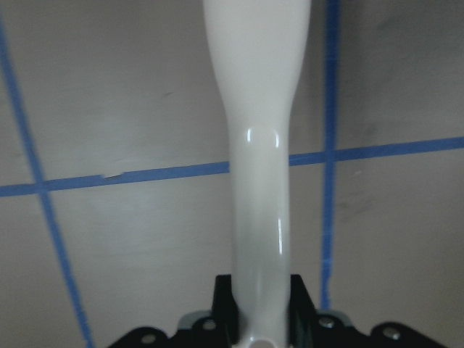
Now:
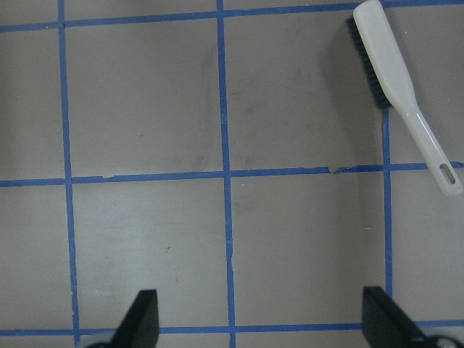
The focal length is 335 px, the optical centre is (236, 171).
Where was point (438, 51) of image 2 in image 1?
out of view
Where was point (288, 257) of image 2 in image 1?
[394, 275]
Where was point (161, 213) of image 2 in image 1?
[188, 229]
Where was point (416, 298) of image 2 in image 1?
out of view
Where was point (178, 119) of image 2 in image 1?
[204, 59]
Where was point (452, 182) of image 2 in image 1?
out of view
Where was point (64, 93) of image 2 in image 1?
out of view
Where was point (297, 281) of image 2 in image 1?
[404, 303]
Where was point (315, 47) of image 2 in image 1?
out of view
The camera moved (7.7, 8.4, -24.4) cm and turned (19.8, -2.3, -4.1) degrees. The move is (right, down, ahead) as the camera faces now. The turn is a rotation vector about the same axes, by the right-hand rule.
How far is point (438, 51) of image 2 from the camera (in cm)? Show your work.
In image 1: out of view, so can't triangulate
Depth ≈ 49.1 cm
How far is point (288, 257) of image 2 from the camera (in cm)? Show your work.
In image 1: (394, 275)
Lens distortion: small
Without the rotation = (394, 275) rotated by (-19.8, 2.3, 4.1) degrees = (431, 444)
Shift in y = 444 - 257 = 187 px
Pixels from centre = 444 - 171 = 273 px
Depth = (focal length * move down - pixels from centre * move ahead) / shift = (335 * 8.4 - 273 * (-24.4)) / 187 = (2814 - (-6661.2)) / 187 = 9475.2 / 187 = 50.7 cm
